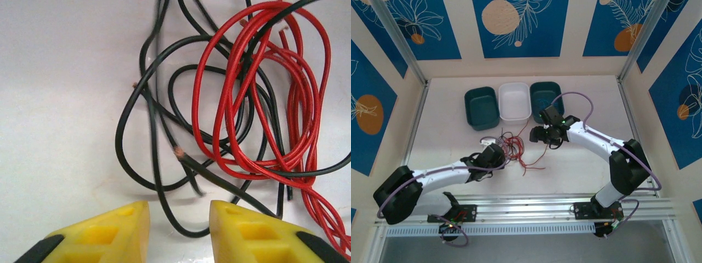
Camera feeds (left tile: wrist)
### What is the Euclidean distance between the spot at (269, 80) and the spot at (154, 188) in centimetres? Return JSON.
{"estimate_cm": 10.9}

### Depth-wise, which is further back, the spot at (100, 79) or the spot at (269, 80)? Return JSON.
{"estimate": "spot at (269, 80)"}

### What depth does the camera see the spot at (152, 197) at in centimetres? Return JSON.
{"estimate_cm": 11.9}

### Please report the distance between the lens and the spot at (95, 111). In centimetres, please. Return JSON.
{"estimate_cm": 11.8}

